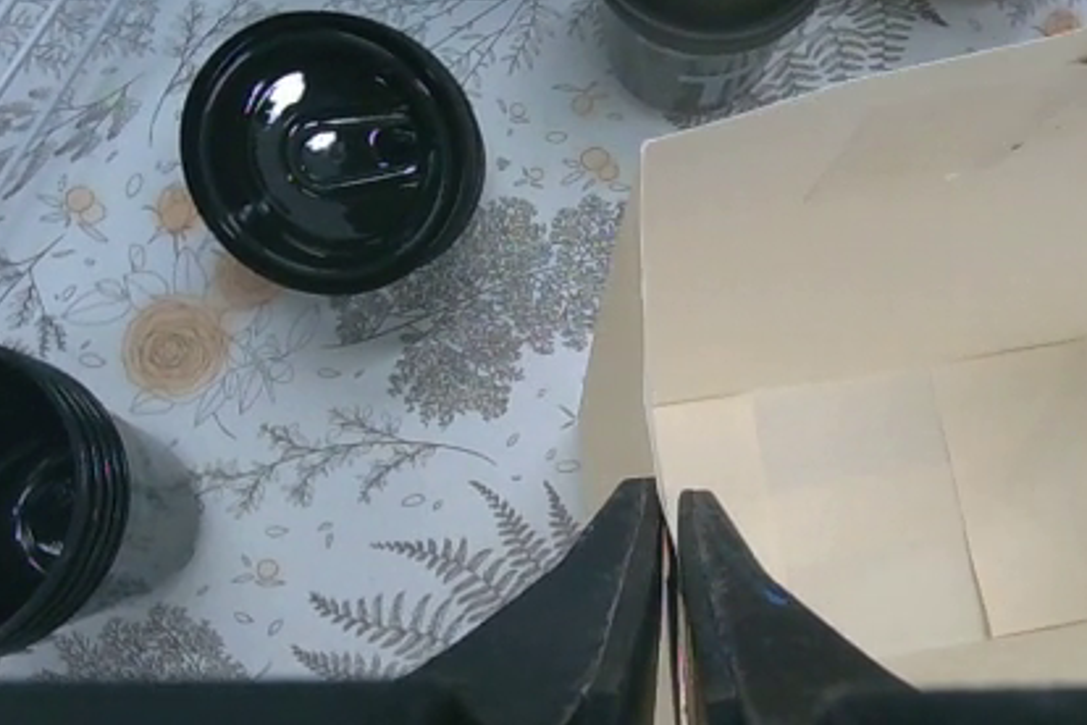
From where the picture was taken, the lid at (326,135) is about 0.338 metres away.
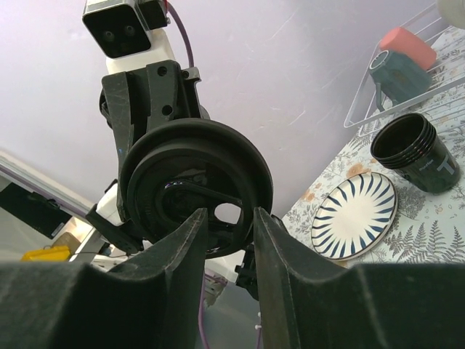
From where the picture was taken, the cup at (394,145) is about 0.472 metres away.
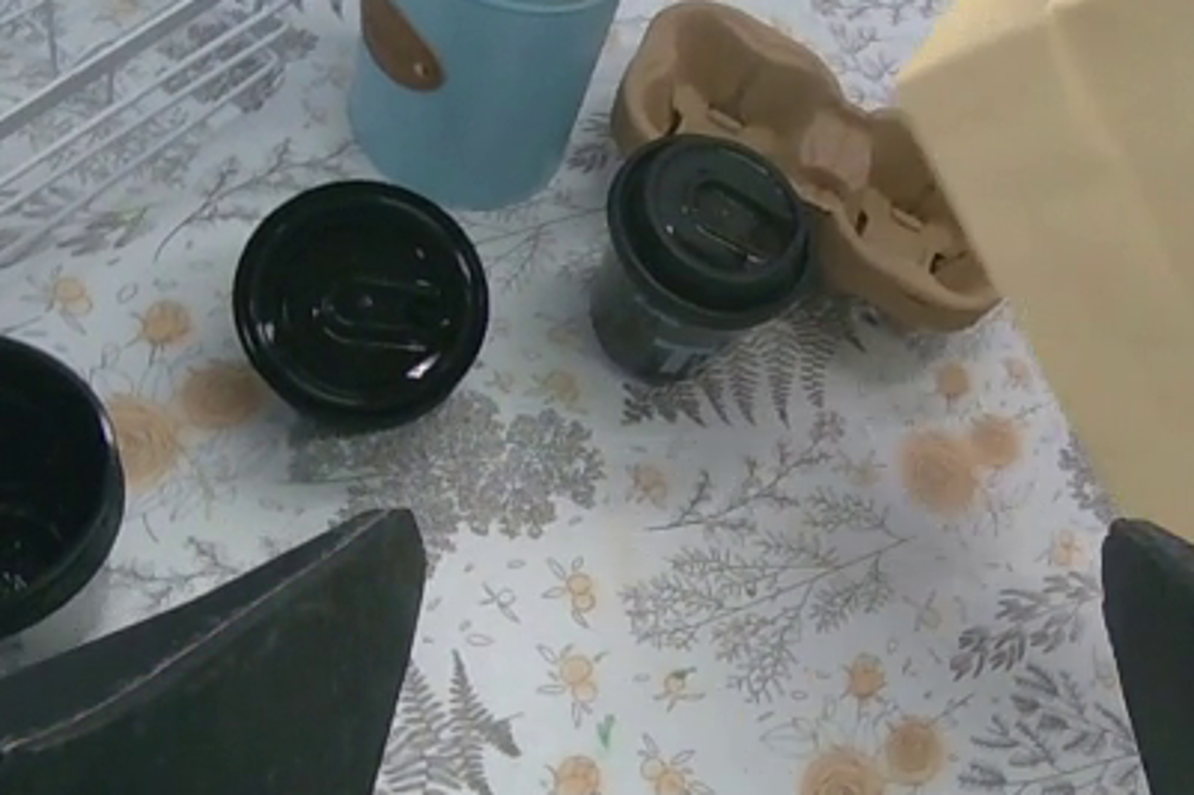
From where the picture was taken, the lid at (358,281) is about 0.441 metres away.
